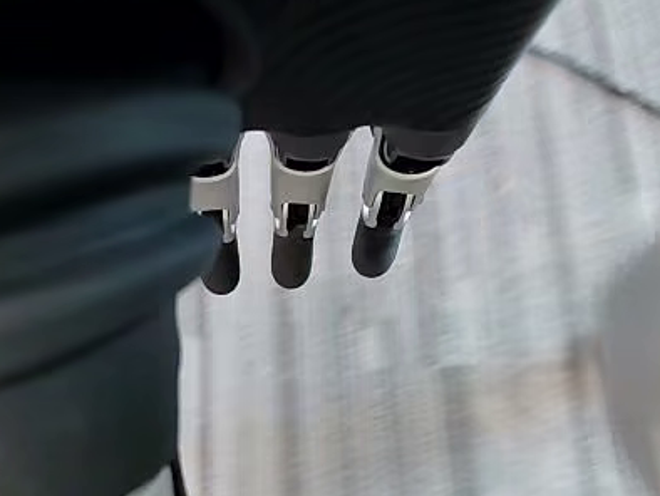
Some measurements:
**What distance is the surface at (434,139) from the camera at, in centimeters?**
11.8

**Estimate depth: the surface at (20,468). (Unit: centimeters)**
5.0

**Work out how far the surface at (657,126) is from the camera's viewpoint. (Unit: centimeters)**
58.0

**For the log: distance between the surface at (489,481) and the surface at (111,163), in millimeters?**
576

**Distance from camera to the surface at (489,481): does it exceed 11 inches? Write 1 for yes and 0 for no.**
1

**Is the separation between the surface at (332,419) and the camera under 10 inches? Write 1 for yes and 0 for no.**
0

